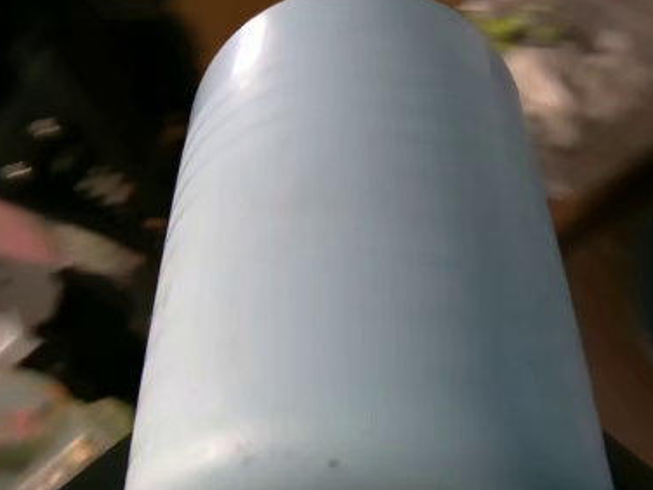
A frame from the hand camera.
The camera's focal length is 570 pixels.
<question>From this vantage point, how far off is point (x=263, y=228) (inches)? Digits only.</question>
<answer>3.2</answer>
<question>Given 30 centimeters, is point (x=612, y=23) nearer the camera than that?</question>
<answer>no</answer>
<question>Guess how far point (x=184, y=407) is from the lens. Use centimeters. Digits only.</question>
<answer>7.1</answer>
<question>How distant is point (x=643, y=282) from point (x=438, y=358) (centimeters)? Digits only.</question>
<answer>30.5</answer>
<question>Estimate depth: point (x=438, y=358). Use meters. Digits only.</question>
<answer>0.069</answer>
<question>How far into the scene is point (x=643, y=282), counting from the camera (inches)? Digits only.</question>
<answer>12.6</answer>
